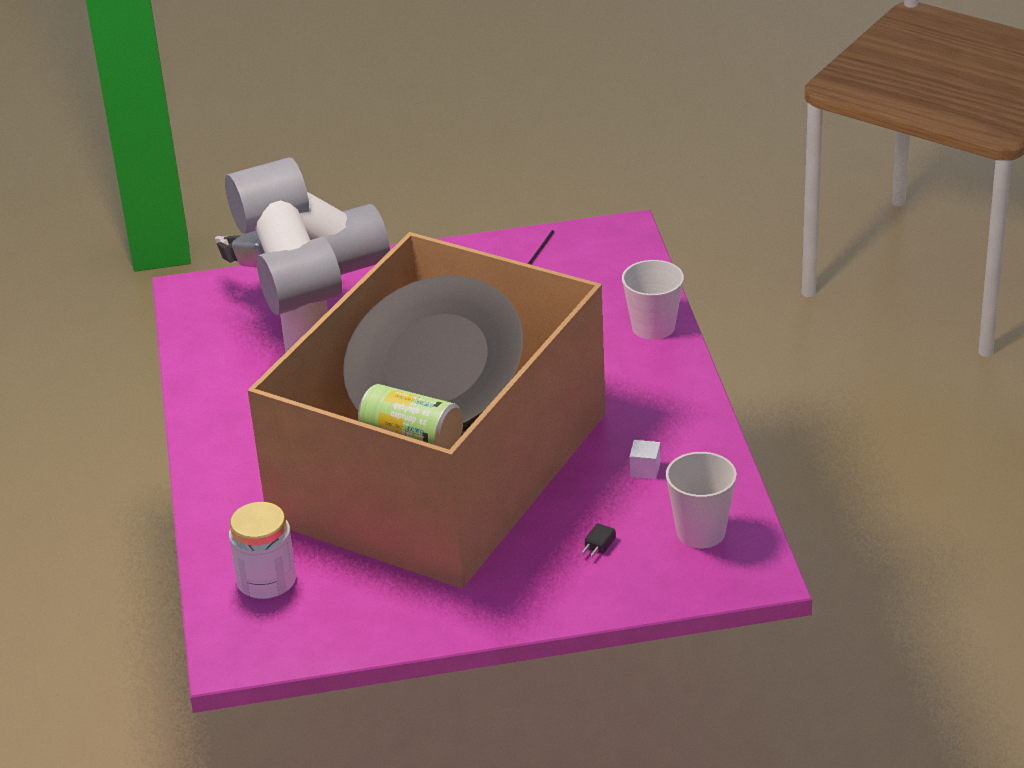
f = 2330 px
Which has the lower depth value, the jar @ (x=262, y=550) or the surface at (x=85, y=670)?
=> the jar @ (x=262, y=550)
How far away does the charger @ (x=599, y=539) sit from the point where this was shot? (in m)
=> 3.00m
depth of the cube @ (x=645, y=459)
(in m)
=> 3.10m
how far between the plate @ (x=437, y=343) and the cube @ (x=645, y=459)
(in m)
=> 0.32m
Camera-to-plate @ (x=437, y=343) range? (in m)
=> 3.08m
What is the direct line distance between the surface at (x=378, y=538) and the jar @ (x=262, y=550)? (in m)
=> 0.16m
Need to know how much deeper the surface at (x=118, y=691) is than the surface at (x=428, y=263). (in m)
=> 0.55m
